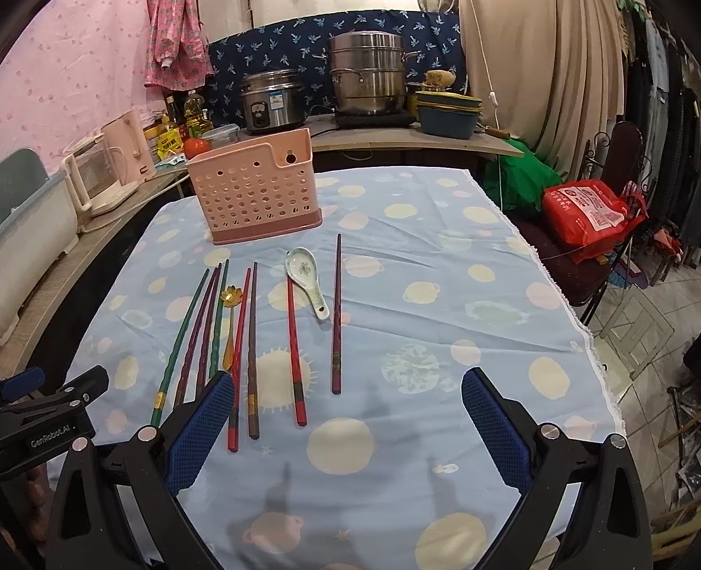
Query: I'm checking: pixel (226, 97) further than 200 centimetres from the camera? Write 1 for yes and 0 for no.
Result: 0
